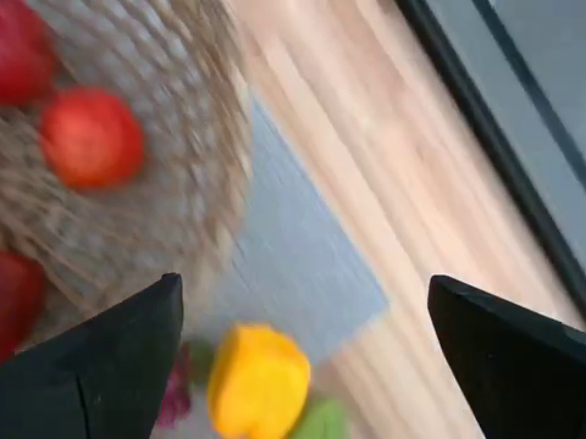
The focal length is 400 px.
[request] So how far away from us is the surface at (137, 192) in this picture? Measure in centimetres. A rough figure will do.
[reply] Approx. 33 cm
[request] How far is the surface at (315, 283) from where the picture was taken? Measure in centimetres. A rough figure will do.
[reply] Approx. 36 cm
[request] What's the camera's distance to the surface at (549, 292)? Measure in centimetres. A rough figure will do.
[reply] Approx. 42 cm
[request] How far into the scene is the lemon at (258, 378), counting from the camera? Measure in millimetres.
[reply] Approx. 278 mm
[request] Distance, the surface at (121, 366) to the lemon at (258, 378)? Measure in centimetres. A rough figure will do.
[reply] Approx. 23 cm
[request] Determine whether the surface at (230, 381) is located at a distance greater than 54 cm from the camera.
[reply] No
